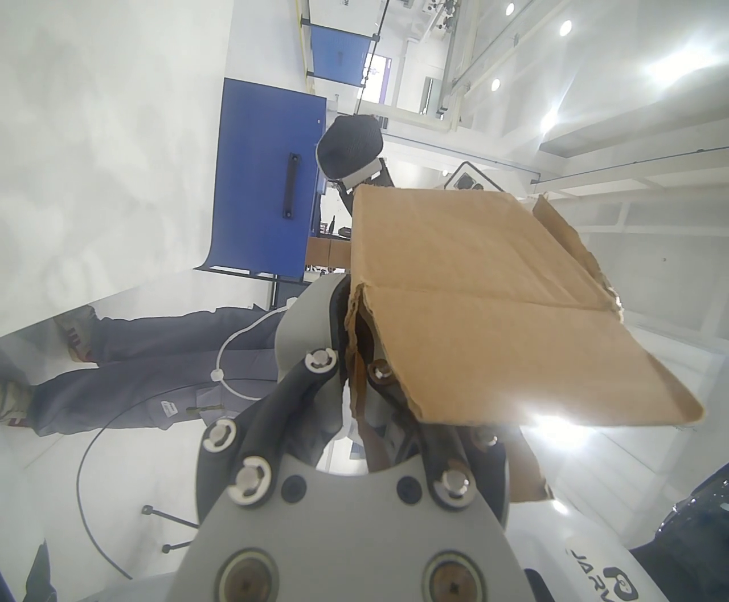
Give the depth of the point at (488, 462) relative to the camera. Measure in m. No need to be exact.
0.07 meters
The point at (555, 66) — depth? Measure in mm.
4048 millimeters
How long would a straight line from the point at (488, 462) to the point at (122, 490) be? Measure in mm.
2058 millimeters
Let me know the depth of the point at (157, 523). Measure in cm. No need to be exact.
167 centimeters
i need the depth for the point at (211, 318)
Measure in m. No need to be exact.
0.95 meters
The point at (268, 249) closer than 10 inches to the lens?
no
